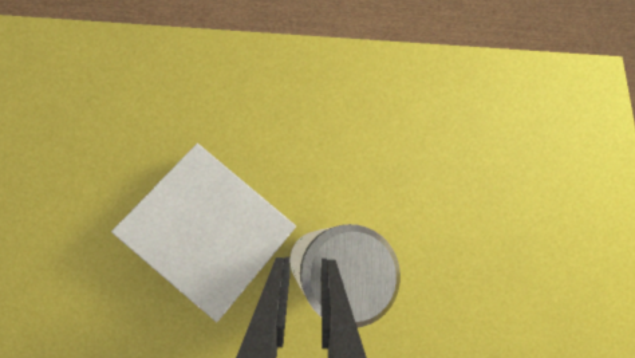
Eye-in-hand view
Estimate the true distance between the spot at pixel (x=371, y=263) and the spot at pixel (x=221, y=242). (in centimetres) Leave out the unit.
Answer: 13.5
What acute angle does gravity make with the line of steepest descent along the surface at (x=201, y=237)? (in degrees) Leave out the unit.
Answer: 90
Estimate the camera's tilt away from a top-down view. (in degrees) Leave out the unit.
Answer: 14
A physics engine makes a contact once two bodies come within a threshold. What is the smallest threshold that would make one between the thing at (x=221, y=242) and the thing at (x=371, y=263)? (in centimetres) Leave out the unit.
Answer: 1.0
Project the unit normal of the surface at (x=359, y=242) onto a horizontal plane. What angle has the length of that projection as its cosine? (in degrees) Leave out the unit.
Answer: 90
